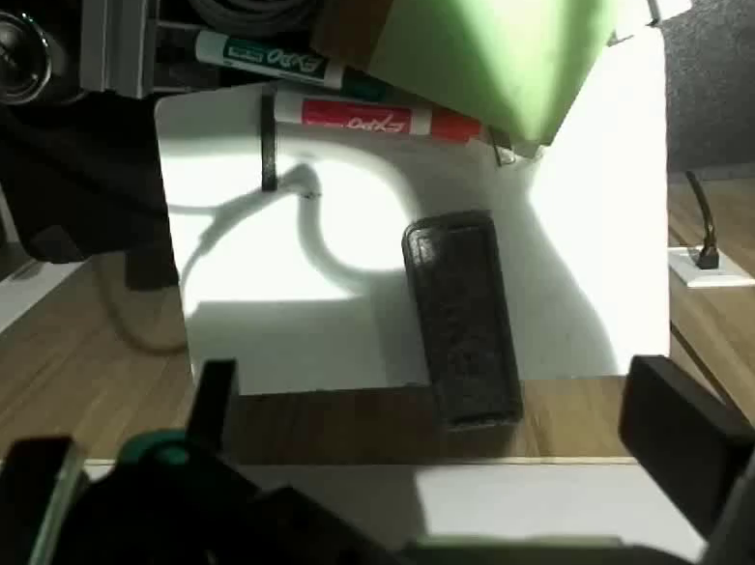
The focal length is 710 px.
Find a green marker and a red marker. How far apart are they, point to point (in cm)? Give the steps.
Green marker: at (237, 52), depth ≈ 42.1 cm
Red marker: at (319, 110), depth ≈ 42.8 cm
Gap across the image ≈ 5.9 cm
Depth gap = 42.8 - 42.1 = 0.7 cm
Distance = sqrt(gap across the image^2 + depth gap^2) = sqrt(5.9^2 + 0.7^2) = 5.9 cm
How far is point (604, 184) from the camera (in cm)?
40.7
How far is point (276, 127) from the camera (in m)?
0.44
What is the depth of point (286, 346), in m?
0.47
